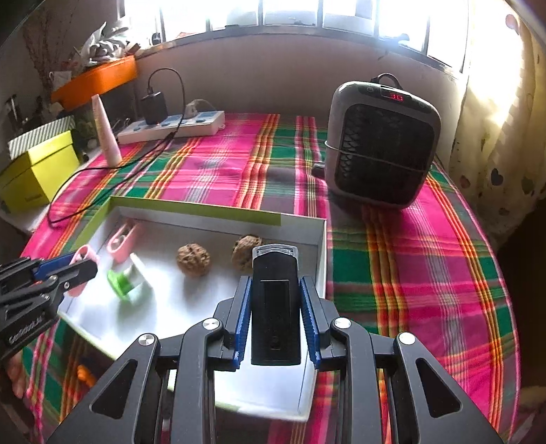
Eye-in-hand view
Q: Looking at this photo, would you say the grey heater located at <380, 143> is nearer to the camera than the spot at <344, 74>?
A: Yes.
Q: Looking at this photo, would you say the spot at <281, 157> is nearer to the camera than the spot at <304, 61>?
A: Yes.
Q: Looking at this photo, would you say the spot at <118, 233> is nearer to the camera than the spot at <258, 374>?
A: No.
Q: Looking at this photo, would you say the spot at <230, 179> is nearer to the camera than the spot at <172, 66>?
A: Yes.
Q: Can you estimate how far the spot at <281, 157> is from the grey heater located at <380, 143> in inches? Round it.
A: Around 6 inches.
